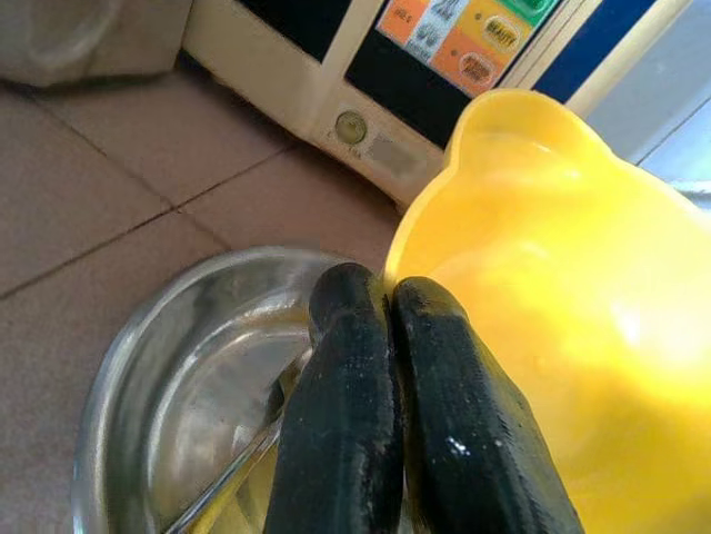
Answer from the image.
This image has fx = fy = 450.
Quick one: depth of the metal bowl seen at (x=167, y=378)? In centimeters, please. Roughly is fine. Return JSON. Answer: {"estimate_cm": 15}
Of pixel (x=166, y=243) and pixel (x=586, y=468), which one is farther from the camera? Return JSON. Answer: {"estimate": "pixel (x=166, y=243)"}
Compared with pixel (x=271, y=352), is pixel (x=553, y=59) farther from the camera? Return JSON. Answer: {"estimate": true}
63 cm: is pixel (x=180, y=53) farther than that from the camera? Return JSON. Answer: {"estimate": false}
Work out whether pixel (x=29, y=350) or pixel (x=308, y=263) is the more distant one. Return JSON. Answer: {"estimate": "pixel (x=308, y=263)"}
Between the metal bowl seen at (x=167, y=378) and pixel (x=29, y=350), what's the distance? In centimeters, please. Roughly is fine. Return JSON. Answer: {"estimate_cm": 4}
